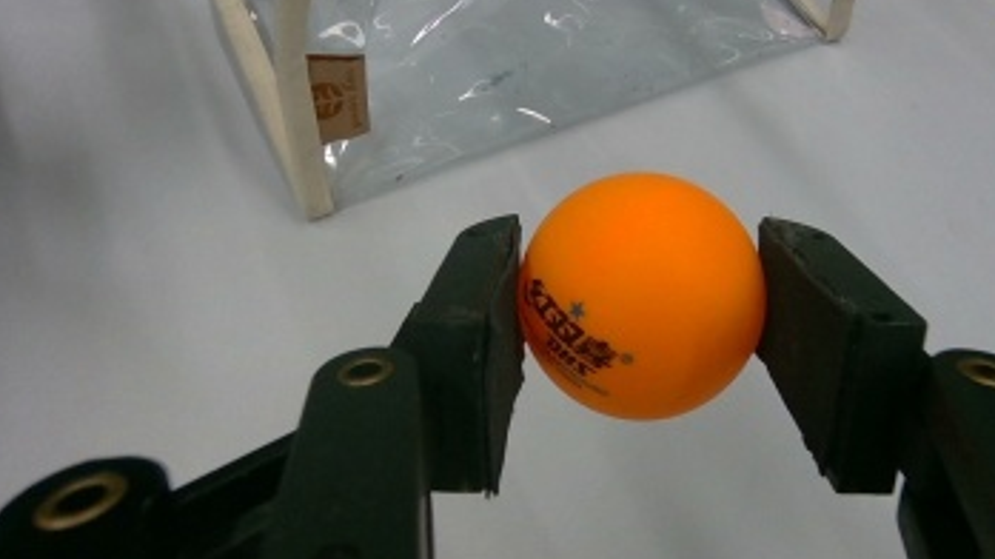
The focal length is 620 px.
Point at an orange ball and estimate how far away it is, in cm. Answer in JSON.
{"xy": [642, 289], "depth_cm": 7.3}
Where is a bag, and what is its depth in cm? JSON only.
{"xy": [454, 21], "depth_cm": 27.8}
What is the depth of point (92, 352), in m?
0.189
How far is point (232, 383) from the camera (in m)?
0.188
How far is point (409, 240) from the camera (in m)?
0.219
